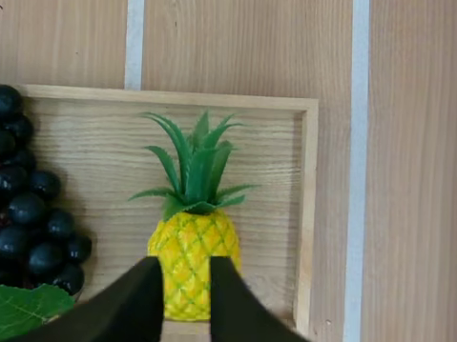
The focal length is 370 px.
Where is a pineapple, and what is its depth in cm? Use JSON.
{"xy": [195, 231], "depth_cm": 20.9}
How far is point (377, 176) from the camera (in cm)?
26.8
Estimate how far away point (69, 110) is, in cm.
26.0
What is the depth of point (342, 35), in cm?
26.7
